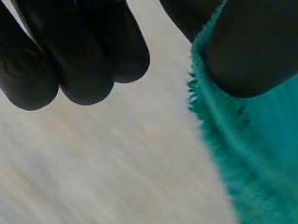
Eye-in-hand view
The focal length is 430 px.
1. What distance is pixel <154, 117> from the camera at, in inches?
Approx. 21.9 in.
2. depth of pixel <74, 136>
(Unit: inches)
Approx. 22.1 in.
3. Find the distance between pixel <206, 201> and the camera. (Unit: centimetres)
Approx. 56.0 cm.
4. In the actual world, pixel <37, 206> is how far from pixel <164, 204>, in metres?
Approx. 0.169 m.
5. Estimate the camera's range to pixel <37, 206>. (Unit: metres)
Approx. 0.569 m.
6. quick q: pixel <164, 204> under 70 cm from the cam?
Yes.
